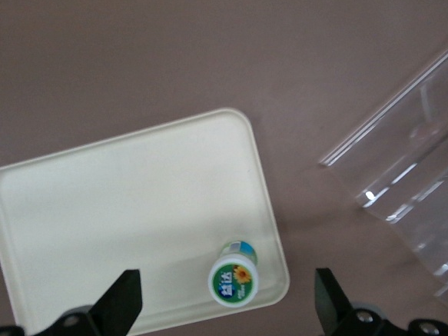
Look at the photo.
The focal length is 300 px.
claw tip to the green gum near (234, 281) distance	179 millimeters
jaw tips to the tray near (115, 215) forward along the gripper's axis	247 millimeters
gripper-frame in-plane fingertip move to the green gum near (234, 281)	left by 7 millimeters, down by 89 millimeters
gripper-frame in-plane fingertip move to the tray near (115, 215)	left by 176 millimeters, down by 42 millimeters
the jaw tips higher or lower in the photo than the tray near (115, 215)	lower
